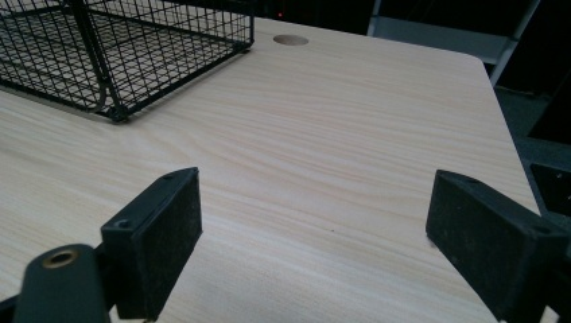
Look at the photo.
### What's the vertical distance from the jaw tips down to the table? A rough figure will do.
I'd estimate 2in.

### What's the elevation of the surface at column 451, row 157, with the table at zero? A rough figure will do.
Its height is 0in.

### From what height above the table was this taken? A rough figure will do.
It's 5in up.

